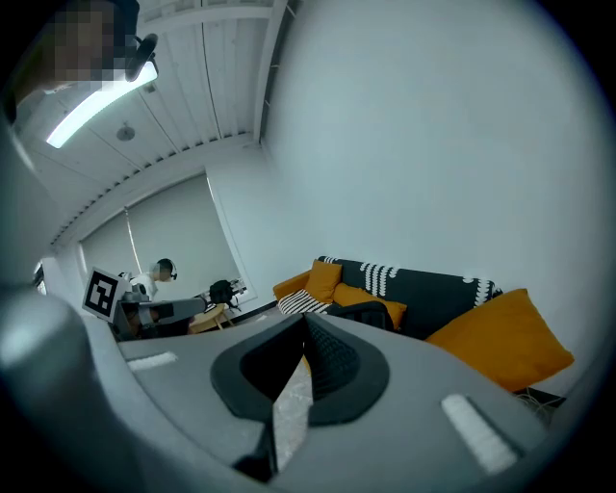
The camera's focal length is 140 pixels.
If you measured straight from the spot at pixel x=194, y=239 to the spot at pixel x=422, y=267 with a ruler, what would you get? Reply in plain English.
approx 271.8 cm
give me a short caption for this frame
Fisheye gripper view of a white-walled room with a mustard-cushioned sofa and people off to the left.
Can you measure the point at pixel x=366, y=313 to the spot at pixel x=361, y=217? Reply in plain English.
70.1 cm or so.
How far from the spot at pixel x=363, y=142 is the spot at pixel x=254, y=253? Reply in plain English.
Straight line: 193.9 cm.
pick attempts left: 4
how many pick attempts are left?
4 attempts
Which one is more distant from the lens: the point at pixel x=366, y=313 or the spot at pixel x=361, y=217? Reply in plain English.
The more distant is the spot at pixel x=361, y=217.
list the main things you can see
A sofa with mustard cushions and a dark patterned throw, a square marker tag, a ceiling light, a person in the background, part of another person at the top left, and the gripper up front.
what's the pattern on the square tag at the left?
black and white fiducial marker
